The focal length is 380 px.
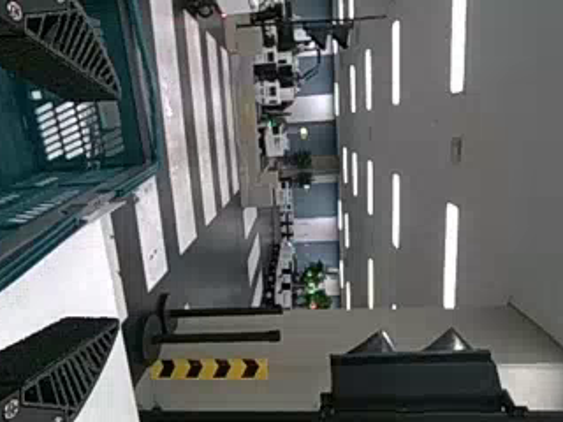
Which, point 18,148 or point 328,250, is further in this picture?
point 328,250

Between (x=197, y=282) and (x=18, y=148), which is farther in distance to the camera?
(x=197, y=282)

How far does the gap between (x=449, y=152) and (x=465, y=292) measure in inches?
58.91

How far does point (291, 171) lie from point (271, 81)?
3.57m

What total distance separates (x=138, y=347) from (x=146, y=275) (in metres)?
0.47

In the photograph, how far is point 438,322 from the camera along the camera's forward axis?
293.4 cm

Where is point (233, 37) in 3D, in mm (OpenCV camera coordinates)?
(-776, -2764, 6014)

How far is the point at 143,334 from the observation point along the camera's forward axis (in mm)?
2391

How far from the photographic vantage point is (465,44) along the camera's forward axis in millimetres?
3720

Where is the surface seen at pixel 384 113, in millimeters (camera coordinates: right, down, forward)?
(1877, -1796, 7091)

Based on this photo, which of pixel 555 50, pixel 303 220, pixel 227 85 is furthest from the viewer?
pixel 303 220

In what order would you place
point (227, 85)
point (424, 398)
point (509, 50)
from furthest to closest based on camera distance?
point (227, 85)
point (509, 50)
point (424, 398)

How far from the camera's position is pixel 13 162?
1.356ft

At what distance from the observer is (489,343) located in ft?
8.58

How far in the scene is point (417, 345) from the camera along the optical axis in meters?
2.65

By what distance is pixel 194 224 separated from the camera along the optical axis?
12.321 feet

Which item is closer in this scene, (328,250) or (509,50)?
(509,50)

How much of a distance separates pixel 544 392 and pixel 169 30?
3828 mm

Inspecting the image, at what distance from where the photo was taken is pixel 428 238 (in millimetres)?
5033

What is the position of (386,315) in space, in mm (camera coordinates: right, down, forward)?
(834, 841, 3106)

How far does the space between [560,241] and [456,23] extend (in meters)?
2.39

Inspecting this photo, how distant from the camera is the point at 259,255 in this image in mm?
8858

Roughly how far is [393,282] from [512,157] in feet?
14.27
